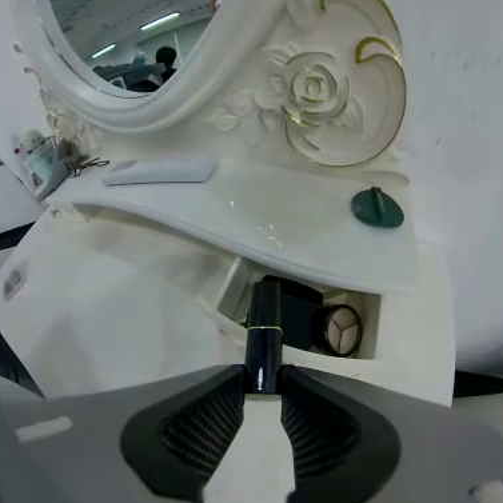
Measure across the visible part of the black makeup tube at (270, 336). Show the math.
Actual span ≈ 2.1 cm
Edge pixels: (247, 335), (283, 337)
Span in pixels = sqrt((283 - 247)^2 + (337 - 335)^2) = 36 px
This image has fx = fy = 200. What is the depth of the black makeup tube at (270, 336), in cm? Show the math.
Distance = focal length * actual span / span in pixels = 200 * 2.1 / 36 = 11.7 cm
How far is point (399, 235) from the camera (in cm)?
17.1
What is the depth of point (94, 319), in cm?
24.0
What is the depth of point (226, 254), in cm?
28.7
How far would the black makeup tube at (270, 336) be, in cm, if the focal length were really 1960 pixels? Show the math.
Distance = focal length * actual span / span in pixels = 1960 * 2.1 / 36 = 114.3 cm
